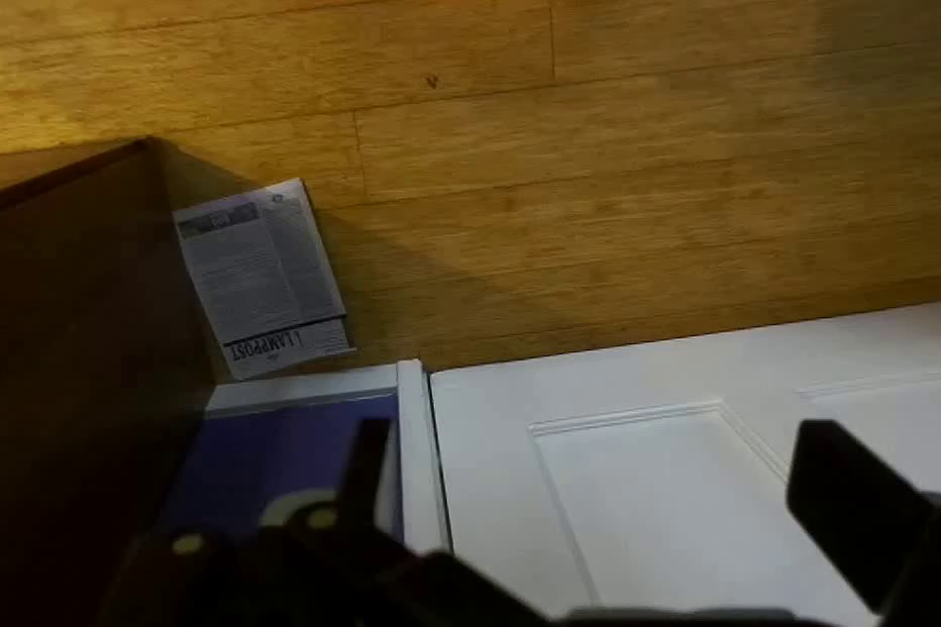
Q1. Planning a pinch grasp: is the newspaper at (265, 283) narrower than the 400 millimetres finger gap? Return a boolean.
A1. true

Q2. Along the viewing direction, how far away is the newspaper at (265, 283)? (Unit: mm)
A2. Roughly 1132 millimetres from the viewpoint.

